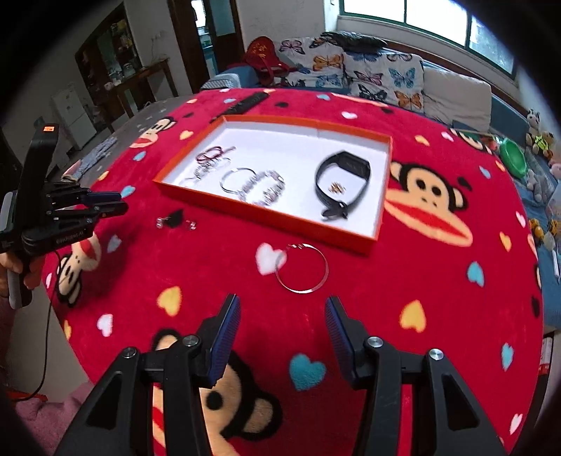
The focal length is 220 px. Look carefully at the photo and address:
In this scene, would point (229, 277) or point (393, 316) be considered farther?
point (229, 277)

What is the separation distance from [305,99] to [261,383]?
0.517m

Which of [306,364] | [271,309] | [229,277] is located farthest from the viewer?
[229,277]

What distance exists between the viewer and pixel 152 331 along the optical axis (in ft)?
0.583

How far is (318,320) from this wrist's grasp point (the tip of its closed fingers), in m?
0.062

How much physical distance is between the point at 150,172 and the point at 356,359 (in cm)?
40.8

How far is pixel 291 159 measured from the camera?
0.940ft

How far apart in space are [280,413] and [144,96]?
12.117ft

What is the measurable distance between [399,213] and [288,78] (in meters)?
1.601

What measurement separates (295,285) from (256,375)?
0.288ft

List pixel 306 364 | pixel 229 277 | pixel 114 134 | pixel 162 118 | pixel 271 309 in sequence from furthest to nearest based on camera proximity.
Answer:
pixel 114 134, pixel 162 118, pixel 229 277, pixel 271 309, pixel 306 364

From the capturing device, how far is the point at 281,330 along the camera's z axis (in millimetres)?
173

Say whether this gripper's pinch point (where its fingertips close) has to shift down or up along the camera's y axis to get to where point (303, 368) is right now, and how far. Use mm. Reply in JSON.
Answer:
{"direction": "down", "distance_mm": 66}

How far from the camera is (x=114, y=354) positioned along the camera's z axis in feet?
0.532

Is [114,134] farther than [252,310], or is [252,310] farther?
[114,134]

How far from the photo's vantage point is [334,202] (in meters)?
0.216

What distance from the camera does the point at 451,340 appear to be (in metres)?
0.142

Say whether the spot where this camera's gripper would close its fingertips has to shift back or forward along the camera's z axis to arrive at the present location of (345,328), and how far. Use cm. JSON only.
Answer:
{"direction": "back", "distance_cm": 4.3}

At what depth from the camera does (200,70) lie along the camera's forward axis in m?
1.909

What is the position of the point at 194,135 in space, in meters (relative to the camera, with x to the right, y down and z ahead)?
(-0.176, -0.215, 0.370)

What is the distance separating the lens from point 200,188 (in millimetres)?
279

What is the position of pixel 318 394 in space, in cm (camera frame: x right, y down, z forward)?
(2.9, 12.2, 14.0)

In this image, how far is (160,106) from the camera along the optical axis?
1.883 ft

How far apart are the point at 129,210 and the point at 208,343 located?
0.308 metres

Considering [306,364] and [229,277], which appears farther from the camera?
[229,277]

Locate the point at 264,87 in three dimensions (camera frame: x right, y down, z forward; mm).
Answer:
(-132, -1162, 1310)

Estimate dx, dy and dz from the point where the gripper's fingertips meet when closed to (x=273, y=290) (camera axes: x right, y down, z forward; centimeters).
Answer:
(-0.8, 0.7, 6.3)
